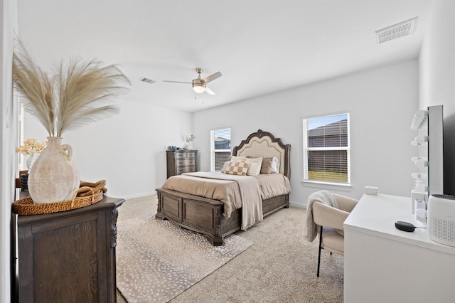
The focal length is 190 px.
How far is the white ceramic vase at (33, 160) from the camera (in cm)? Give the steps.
Endpoints: (39, 152), (28, 170)
Physical size ≈ 19.5 cm
Size in pixels = √((39 - 28)² + (170 - 152)²) = 21 px
Depth = focal length · physical size / size in pixels = 190 · 19.5 / 21 = 176.4 cm
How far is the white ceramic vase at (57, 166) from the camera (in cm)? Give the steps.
Endpoints: (53, 136), (53, 202)
Physical size ≈ 32.8 cm
Size in pixels = 202 - 136 = 66 px
Depth = focal length · physical size / size in pixels = 190 · 32.8 / 66 = 94.4 cm
